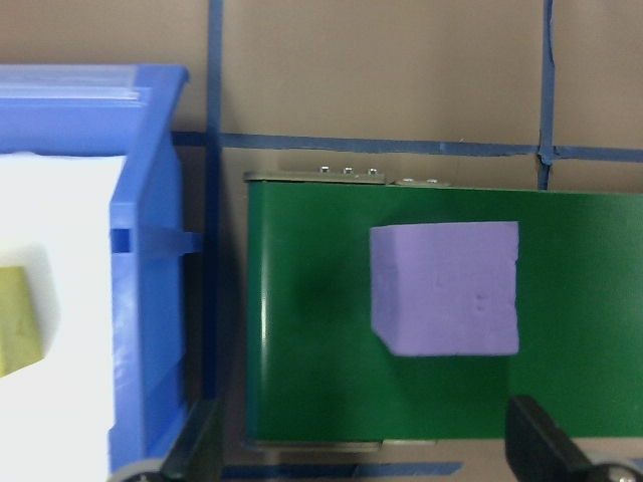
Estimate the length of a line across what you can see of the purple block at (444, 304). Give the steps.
Actual size ≈ 6.5 cm
Endpoints: (444, 223), (444, 355)
Size in pixels = 355 - 223 = 132 px
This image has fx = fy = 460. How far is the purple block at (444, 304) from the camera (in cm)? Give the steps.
Depth = focal length × actual size / size in pixels = 460 × 6.5 / 132 = 22.7 cm
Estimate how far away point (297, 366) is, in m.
0.264
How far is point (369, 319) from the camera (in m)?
0.266
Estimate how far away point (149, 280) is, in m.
0.219
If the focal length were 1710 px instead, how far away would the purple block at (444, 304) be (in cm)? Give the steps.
Depth = focal length × actual size / size in pixels = 1710 × 6.5 / 132 = 84.2 cm
